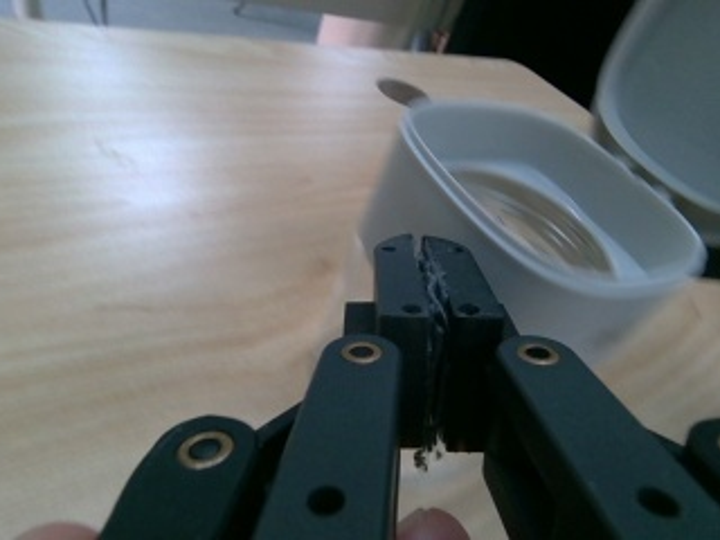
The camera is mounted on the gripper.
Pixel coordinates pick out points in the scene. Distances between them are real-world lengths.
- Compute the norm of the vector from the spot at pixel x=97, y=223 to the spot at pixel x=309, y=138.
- 14.4 cm
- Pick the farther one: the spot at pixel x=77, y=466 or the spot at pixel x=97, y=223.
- the spot at pixel x=97, y=223
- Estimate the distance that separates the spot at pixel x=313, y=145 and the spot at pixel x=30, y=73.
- 15.9 cm
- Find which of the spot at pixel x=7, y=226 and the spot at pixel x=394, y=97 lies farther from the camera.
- the spot at pixel x=394, y=97
